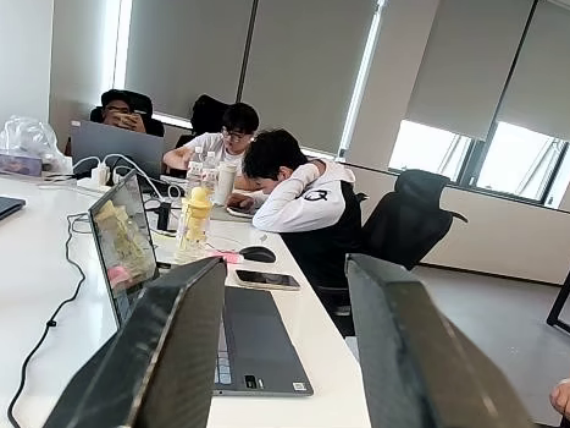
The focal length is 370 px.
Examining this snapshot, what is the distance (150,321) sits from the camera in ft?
0.21

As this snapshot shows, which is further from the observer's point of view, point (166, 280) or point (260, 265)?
point (260, 265)

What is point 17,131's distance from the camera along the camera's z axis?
148.9cm

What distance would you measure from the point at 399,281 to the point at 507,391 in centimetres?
2.5

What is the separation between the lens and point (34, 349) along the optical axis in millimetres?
514

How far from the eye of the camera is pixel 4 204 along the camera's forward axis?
39.77 inches

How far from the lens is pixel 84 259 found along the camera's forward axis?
818mm

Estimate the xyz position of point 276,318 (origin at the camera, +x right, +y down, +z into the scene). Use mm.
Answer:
(-17, 209, 727)

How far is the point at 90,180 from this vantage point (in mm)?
1509

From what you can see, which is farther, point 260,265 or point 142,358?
point 260,265

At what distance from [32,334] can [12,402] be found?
143mm

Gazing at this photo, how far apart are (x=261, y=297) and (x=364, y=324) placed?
0.75 meters

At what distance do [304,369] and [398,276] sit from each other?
56.4 centimetres

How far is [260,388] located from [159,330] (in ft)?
1.69

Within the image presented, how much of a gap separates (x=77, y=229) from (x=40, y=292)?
14.42 inches

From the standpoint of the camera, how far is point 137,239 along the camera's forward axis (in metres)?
0.62

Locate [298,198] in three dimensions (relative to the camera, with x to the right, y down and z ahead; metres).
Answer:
(0.051, -0.056, 1.391)

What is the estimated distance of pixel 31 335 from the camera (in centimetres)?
53.9

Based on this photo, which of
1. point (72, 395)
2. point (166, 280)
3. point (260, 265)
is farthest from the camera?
point (260, 265)

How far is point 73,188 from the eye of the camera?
4.437 feet

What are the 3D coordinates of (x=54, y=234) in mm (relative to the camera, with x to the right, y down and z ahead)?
(-566, 51, 924)

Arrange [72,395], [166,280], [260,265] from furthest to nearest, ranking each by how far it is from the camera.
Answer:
[260,265] → [166,280] → [72,395]
